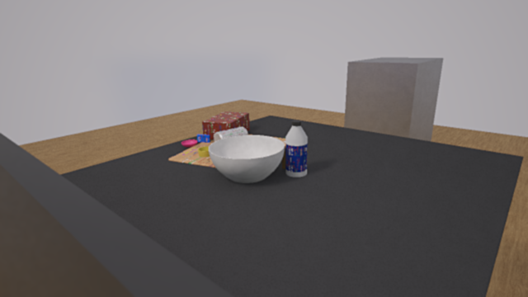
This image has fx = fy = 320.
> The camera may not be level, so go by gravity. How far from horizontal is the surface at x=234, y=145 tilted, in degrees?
73
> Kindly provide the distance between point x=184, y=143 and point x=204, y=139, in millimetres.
80
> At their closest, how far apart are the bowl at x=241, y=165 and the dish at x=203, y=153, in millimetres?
123
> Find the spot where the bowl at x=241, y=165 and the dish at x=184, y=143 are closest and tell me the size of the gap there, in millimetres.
263
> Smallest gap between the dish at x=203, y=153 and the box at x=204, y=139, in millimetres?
119
